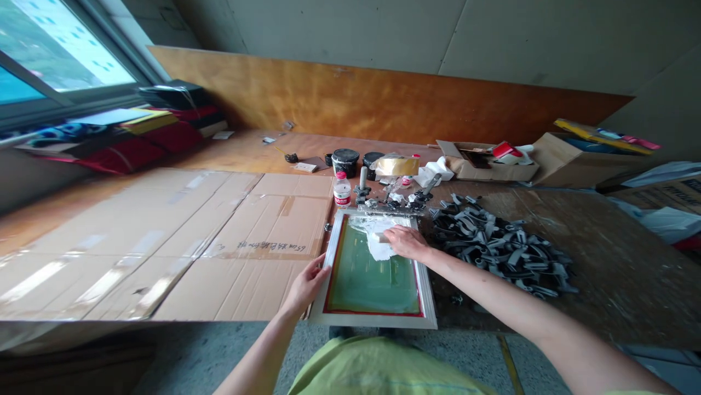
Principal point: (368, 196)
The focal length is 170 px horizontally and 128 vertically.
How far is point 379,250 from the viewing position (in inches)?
18.12

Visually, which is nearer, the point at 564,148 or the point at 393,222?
the point at 393,222

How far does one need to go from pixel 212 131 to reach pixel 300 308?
1.318 meters

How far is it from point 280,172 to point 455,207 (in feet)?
2.781

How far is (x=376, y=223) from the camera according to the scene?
1.739 ft

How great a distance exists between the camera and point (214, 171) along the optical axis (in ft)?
2.552

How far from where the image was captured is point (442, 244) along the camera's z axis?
1.900 ft

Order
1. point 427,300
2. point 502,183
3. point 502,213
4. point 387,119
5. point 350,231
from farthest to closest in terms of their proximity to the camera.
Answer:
point 387,119 > point 502,183 > point 502,213 > point 350,231 > point 427,300

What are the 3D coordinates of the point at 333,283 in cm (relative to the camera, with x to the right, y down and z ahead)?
(-8.2, 26.6, 39.5)

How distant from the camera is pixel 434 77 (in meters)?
0.839

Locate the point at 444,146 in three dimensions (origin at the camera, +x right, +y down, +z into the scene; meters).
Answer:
(0.373, -0.332, 0.841)

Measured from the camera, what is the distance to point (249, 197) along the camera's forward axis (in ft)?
2.254

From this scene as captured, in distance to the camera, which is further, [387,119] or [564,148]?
[387,119]

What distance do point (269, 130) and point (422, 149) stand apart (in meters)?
1.065

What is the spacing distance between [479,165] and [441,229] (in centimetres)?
41.3

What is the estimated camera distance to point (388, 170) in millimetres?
403

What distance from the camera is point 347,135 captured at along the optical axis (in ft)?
3.898

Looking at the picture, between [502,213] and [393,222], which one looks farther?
[502,213]

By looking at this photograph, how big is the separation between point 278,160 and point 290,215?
1.665ft

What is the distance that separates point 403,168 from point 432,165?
1.959ft

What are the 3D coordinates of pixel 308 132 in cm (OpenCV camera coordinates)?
(-41.9, -59.5, 118.4)

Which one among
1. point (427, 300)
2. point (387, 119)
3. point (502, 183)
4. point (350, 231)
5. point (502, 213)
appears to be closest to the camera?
point (427, 300)

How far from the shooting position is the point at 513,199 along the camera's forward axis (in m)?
0.858
